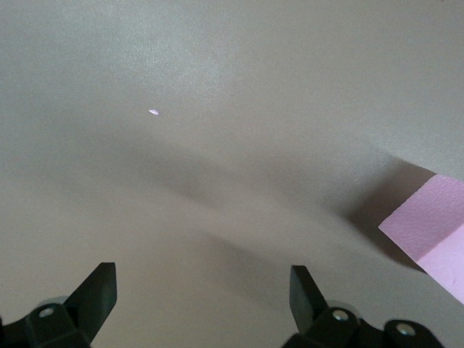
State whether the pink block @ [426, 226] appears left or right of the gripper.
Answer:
Right
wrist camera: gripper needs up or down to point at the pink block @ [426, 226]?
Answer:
Up
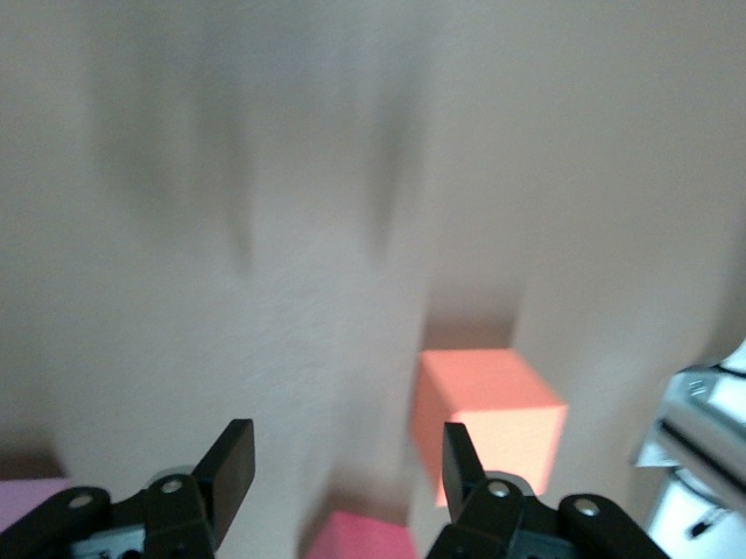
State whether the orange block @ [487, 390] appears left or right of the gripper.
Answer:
Right
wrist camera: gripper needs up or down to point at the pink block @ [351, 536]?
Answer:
Down
